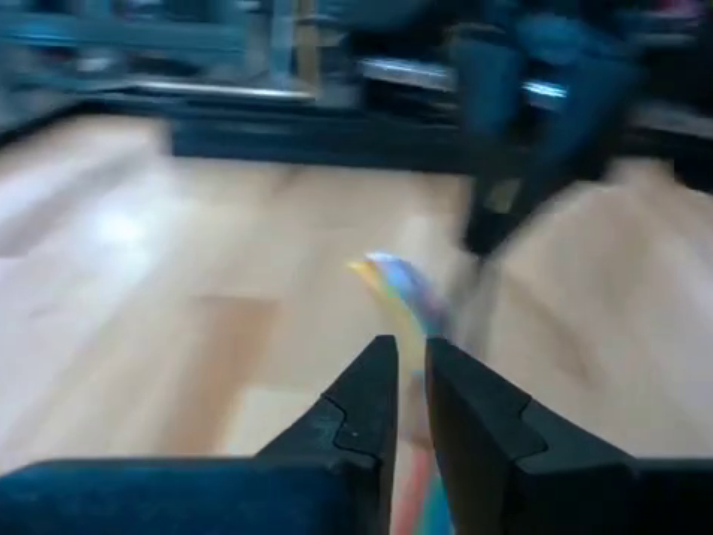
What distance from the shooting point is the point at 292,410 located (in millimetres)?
232

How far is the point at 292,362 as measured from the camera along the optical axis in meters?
0.255

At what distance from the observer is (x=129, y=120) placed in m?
0.563

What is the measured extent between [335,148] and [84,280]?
0.262 meters

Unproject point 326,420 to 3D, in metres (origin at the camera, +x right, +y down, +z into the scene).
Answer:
(-0.004, 0.021, 0.067)

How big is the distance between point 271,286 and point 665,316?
0.815ft

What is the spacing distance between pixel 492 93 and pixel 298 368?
16.0 centimetres

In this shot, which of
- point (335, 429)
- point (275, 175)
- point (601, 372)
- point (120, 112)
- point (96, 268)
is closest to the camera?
point (335, 429)

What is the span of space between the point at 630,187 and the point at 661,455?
325 millimetres

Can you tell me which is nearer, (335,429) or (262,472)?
(262,472)

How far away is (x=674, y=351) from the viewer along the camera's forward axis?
269 mm

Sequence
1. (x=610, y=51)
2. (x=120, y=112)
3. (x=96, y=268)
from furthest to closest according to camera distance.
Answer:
(x=120, y=112) → (x=96, y=268) → (x=610, y=51)

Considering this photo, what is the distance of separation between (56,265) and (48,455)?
0.496ft

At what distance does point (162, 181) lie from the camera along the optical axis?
43.1cm

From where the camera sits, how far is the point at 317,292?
304mm

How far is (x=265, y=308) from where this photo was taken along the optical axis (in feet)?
0.947

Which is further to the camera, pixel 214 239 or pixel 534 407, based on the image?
pixel 214 239

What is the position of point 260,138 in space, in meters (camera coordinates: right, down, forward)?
(-0.095, -0.128, 0.483)

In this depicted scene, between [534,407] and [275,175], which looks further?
[275,175]

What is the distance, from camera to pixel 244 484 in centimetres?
3.4

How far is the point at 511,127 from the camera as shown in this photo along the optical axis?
0.192 metres

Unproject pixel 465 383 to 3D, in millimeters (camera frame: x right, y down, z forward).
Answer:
(18, 19, 79)

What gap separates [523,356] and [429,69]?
0.157 m
